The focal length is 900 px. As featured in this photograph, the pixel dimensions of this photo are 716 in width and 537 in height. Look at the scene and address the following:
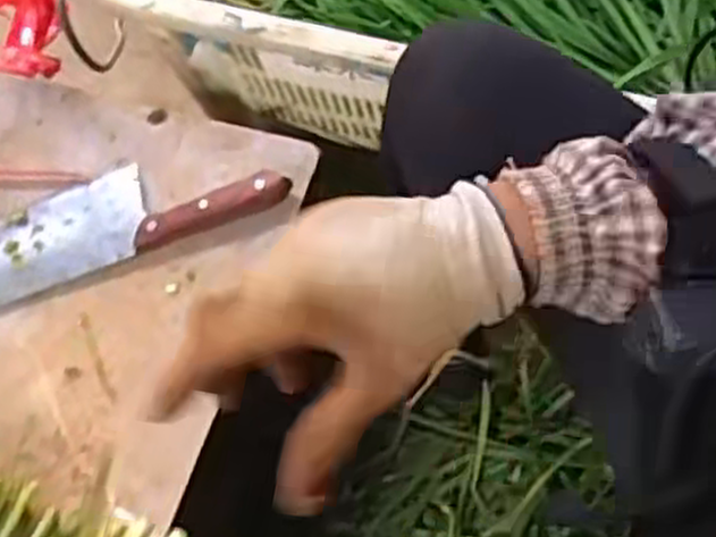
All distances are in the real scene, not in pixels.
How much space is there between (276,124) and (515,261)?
0.58m

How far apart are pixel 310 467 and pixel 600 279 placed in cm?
13.3

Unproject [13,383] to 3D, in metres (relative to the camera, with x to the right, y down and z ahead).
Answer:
(-0.240, 0.076, 0.673)

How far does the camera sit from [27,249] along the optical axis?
2.289 ft

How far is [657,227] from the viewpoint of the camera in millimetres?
337

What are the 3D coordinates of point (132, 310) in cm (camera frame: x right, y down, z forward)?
(-16.1, 2.7, 67.7)

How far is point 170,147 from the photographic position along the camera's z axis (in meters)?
0.72

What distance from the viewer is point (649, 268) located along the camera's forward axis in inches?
13.49

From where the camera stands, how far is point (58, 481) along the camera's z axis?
2.097ft

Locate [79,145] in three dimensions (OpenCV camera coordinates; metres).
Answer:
(-0.222, -0.101, 0.740)

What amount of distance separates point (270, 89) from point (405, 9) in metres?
0.16

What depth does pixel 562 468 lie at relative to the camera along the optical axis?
85.3 cm

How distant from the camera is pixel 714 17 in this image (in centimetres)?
85.5

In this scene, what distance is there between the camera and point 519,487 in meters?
0.86

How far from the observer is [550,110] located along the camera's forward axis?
58.9 cm
